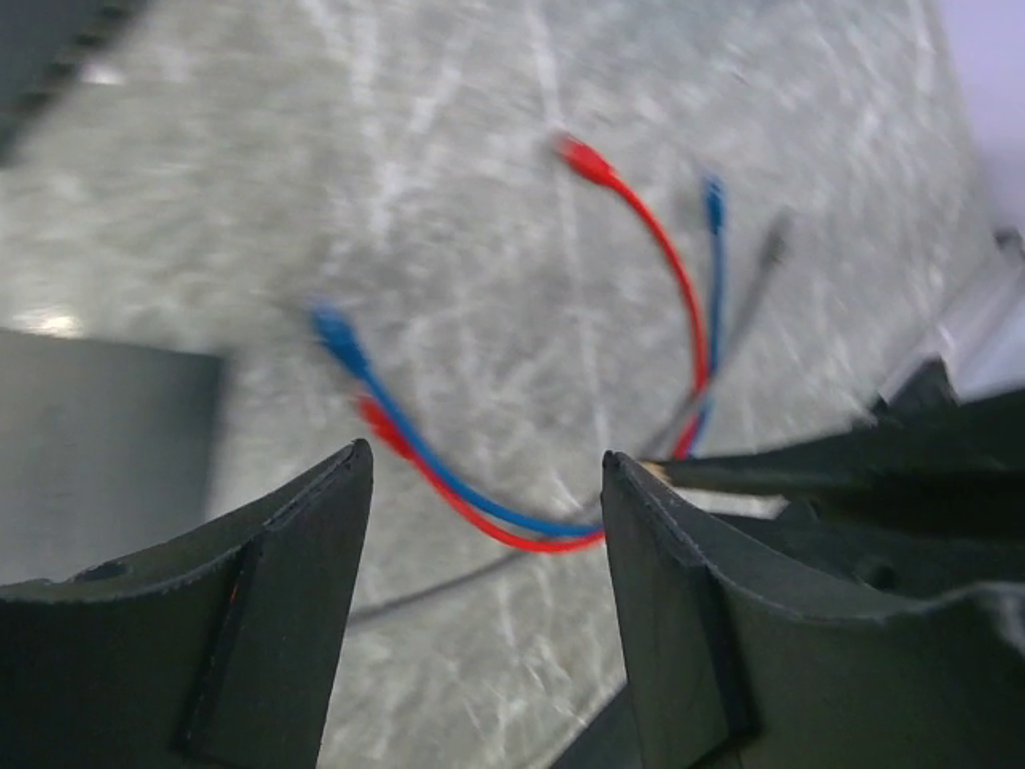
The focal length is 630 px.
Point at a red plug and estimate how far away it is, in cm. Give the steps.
Pixel: (582, 156)
Opposite edges: (561, 136), (611, 186)
Apparent size = sqrt((611 - 561)^2 + (186 - 136)^2) = 71 px
Actual size: about 3.9 cm
Depth = focal length * actual size / apparent size = 630 * 3.9 / 71 = 34.6 cm
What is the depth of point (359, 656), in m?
0.309
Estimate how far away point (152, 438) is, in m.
0.258
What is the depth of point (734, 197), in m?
0.418
